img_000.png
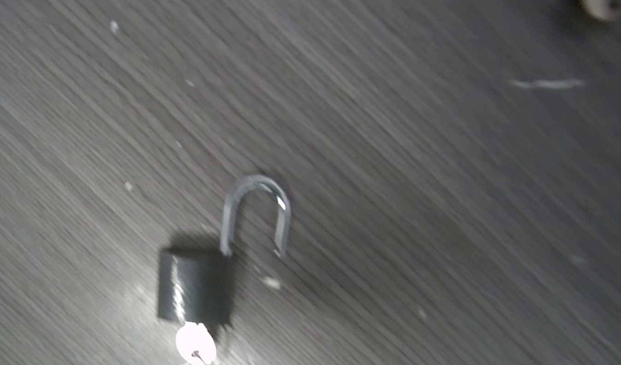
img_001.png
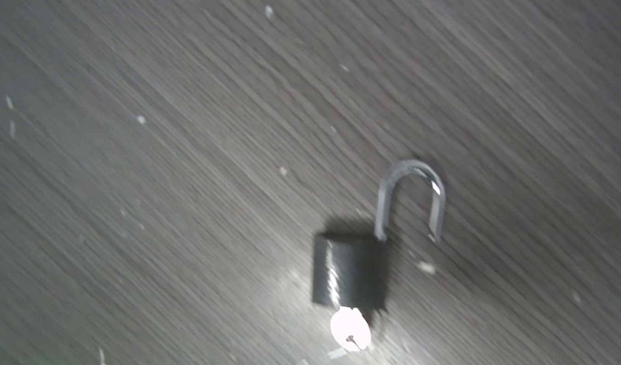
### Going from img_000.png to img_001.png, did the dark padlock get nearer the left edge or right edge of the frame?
Right edge.

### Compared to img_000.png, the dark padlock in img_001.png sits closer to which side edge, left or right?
Right.

